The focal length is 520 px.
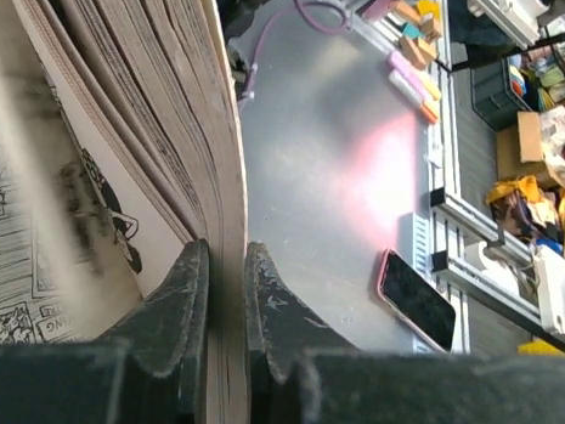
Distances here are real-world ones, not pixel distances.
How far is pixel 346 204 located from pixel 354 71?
24.2 centimetres

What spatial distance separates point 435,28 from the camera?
1017 millimetres

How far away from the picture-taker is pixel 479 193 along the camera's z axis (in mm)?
2701

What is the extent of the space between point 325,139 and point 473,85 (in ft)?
8.552

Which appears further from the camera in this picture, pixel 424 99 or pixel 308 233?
pixel 424 99

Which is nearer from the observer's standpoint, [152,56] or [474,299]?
[152,56]

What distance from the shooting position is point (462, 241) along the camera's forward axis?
0.856 m

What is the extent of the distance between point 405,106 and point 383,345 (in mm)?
420

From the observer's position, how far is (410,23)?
3.229 ft

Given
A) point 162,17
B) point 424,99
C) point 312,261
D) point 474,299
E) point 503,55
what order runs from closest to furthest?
point 162,17 < point 312,261 < point 474,299 < point 424,99 < point 503,55

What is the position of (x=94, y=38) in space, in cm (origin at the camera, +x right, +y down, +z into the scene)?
(-5.0, -4.6, 13.3)

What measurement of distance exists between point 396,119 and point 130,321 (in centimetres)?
81.1

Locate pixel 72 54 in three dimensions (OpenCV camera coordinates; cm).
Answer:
(-5.8, -4.3, 13.7)

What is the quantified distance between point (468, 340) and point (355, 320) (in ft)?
0.773

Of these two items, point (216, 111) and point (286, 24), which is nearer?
point (216, 111)

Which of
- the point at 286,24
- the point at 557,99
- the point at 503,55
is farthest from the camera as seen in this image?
the point at 557,99

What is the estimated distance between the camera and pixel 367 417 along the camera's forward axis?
0.032 meters

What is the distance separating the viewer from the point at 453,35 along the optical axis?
1.362 meters

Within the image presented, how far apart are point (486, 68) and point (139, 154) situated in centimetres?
319.7

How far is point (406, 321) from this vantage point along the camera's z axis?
698mm

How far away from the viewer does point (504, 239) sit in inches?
35.42

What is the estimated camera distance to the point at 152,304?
0.310 ft

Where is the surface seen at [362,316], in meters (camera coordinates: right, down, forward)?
(0.096, 0.126, 0.650)
